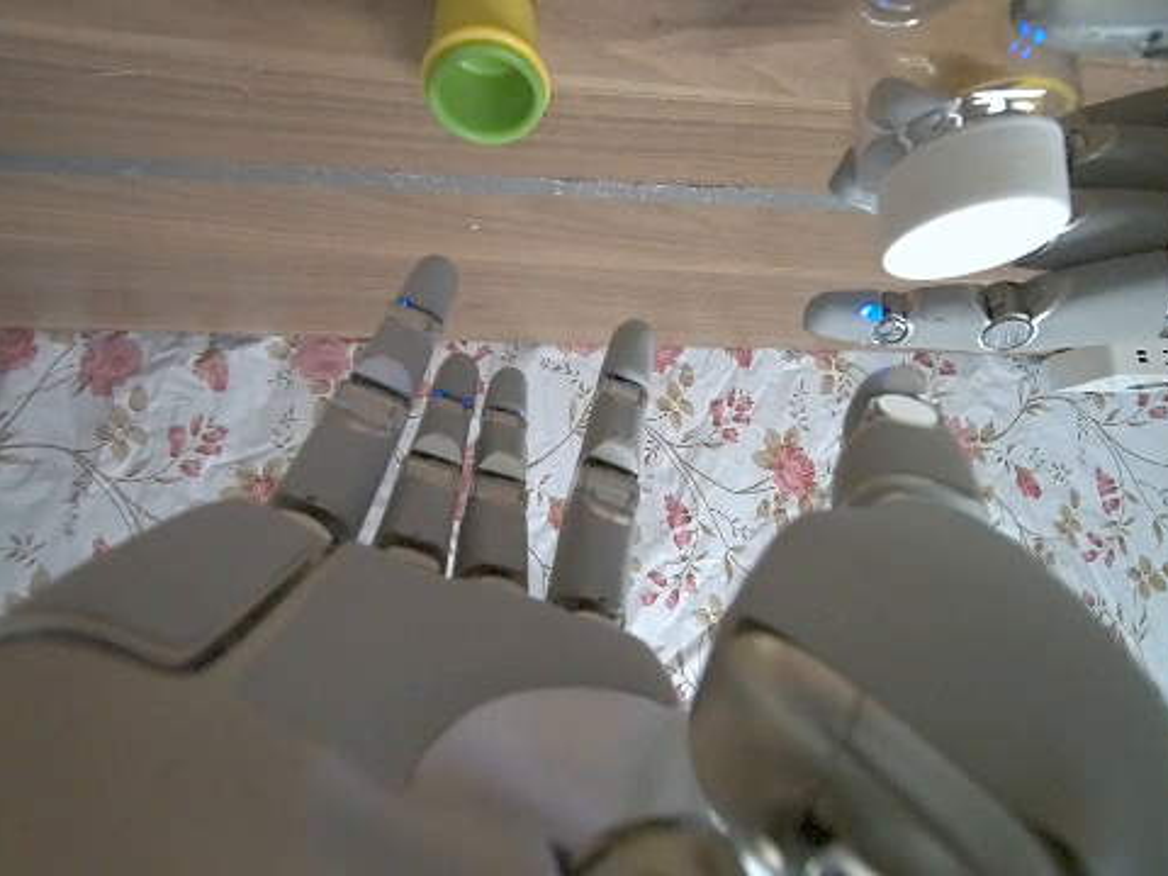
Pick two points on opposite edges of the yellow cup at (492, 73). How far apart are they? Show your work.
True size ≈ 5.0 cm
Edge pixels: (422, 73), (546, 73)
Apparent size = 546 − 422 = 124 px
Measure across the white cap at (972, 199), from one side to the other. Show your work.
True size ≈ 3.5 cm
Edge pixels: (961, 130), (985, 269)
Apparent size = √((985 − 961)² + (269 − 130)²) = 141 px
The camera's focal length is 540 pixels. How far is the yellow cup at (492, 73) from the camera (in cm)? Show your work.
Distance from the camera = focal length × true size / apparent size = 540 × 5.0 / 124 = 21.8 cm
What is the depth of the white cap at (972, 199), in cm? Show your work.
Distance from the camera = focal length × true size / apparent size = 540 × 3.5 / 141 = 13.4 cm
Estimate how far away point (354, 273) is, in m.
0.443
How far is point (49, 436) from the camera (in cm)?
52.7
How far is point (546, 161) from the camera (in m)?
0.323
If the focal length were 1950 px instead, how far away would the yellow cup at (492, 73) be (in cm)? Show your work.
Distance from the camera = focal length × true size / apparent size = 1950 × 5.0 / 124 = 78.6 cm
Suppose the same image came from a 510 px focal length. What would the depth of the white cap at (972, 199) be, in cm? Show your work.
Distance from the camera = focal length × true size / apparent size = 510 × 3.5 / 141 = 12.7 cm
